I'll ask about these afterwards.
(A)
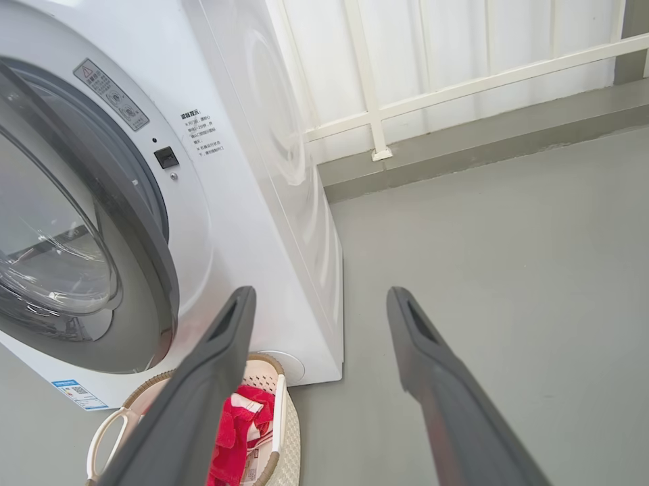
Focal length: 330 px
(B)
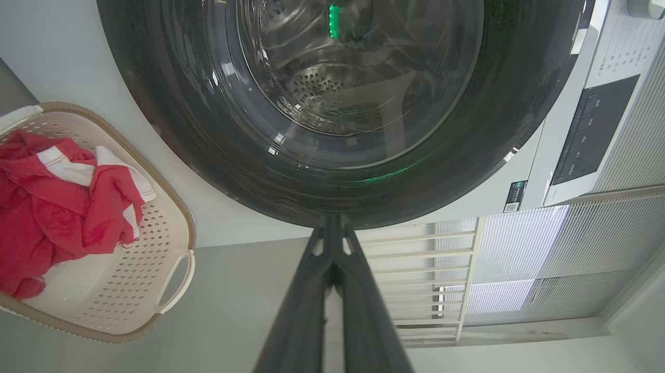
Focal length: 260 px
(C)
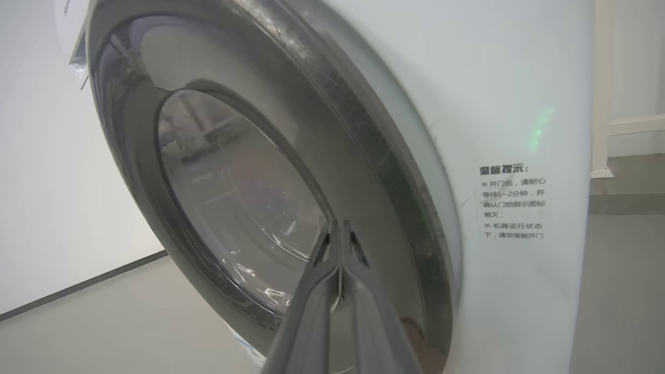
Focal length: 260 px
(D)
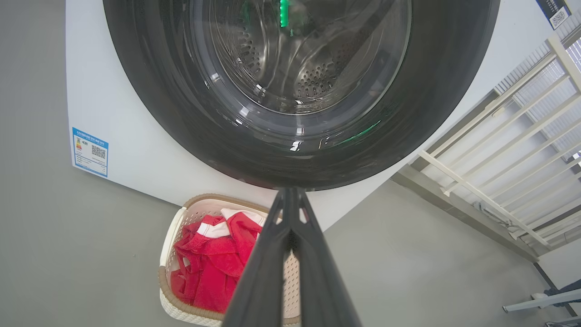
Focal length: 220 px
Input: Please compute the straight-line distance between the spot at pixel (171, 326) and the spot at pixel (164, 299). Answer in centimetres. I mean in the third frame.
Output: 14.9
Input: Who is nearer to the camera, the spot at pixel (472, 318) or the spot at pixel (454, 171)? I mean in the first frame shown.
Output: spot at pixel (472, 318)
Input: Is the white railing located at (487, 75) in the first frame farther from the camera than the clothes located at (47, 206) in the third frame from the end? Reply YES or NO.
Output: YES.
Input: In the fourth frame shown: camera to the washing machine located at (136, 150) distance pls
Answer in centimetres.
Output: 43.6
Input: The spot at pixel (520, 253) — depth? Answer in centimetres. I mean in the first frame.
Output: 75.1
